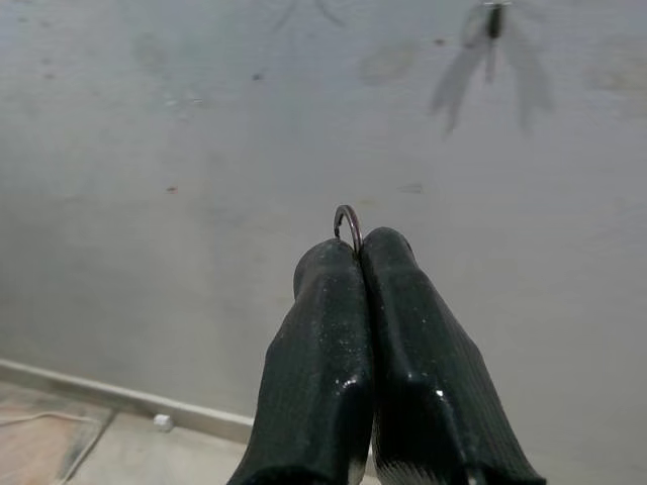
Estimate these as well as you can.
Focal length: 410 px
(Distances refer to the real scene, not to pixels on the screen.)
* **spatial distance the point at column 115, row 418 to the point at column 121, row 196:** 589 millimetres
* **more distant of the point at column 527, row 53 / the point at column 115, row 418:** the point at column 115, row 418
* **the point at column 392, row 170 depth value:** 542 millimetres
* **the point at column 456, row 96 observed depth:** 477 millimetres
* **the point at column 527, row 53 → the point at column 40, row 274 length:** 990 millimetres
* **the point at column 40, row 274 range from camera:** 888 millimetres
